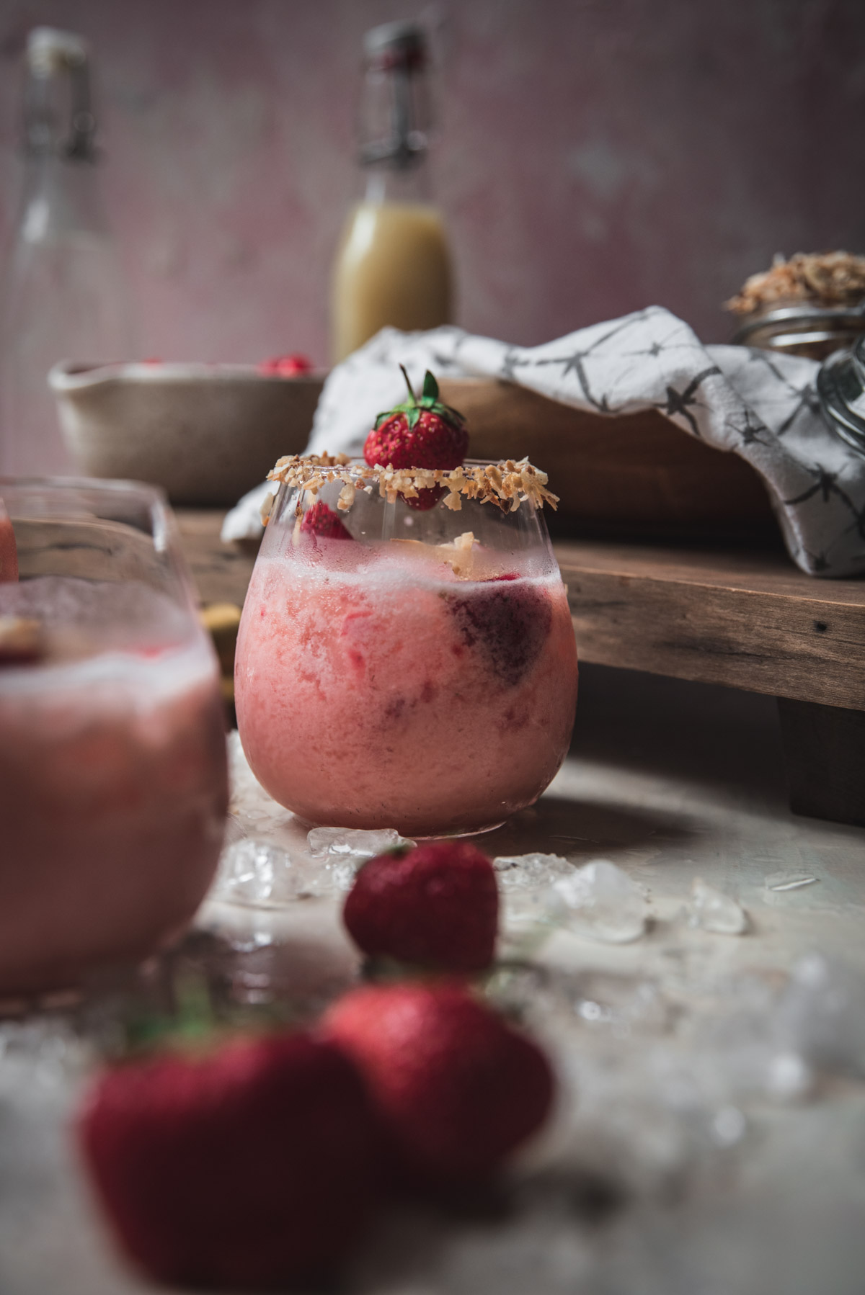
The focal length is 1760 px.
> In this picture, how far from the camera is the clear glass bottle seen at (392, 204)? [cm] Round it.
82
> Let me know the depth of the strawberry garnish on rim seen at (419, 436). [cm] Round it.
45
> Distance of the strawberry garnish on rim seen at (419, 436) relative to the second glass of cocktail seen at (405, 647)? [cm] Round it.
5
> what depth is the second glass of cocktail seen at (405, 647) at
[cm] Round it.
45
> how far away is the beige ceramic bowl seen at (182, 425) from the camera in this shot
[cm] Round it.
69
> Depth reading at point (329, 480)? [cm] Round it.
45
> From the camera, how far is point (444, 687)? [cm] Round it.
45
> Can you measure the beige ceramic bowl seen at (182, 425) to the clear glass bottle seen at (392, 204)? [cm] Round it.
19
